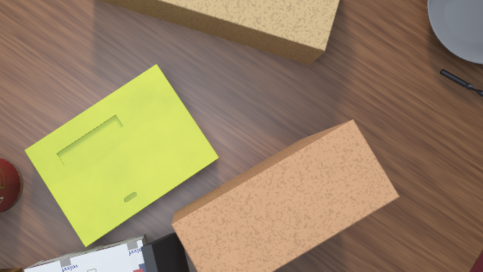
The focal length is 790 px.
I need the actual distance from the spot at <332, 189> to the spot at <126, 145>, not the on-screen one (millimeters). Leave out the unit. 257
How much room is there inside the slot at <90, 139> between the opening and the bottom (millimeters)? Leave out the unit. 5
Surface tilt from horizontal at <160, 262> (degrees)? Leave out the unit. 73
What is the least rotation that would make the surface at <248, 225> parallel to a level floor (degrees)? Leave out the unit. 0
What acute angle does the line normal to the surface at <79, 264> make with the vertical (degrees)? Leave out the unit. 0
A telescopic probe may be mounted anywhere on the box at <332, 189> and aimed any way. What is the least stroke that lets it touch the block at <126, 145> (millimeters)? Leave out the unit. 20
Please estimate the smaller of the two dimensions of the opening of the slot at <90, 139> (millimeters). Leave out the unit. 14
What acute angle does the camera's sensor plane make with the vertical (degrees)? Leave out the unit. 84
